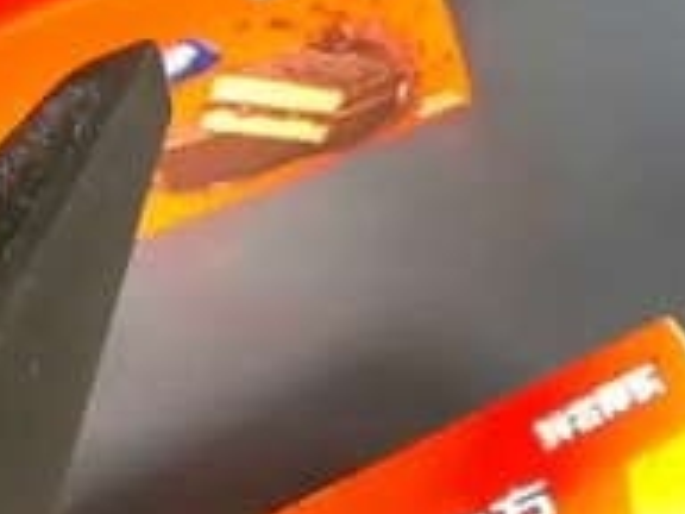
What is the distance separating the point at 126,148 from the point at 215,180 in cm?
24.5

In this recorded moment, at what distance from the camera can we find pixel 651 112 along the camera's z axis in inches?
13.58

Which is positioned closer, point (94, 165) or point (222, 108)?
point (94, 165)

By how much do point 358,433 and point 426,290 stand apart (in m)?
0.04

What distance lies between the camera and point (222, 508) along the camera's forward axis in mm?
322

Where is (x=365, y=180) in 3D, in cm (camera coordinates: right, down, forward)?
(0.8, -2.3, 35.8)

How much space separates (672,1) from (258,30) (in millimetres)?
139

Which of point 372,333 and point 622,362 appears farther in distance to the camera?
point 372,333

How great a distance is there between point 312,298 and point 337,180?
0.129 feet

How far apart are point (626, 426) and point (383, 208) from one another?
0.17m

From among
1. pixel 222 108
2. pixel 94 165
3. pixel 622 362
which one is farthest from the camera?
pixel 222 108

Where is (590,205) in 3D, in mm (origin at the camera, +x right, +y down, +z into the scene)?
(72, -15, 335)

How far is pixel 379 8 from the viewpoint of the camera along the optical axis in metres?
0.32

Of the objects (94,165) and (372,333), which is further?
(372,333)

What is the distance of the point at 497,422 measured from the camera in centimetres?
20.4

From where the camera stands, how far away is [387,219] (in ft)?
1.15

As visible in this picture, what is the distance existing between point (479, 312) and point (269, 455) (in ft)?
0.22

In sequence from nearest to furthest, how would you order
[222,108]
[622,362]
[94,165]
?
[94,165], [622,362], [222,108]

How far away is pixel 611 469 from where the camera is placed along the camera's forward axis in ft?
0.64

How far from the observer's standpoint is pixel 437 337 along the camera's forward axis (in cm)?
32.8

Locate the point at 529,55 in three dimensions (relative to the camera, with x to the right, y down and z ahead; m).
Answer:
(0.060, -0.064, 0.366)

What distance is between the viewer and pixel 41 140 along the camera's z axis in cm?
10.5

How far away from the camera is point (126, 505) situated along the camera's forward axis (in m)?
0.33
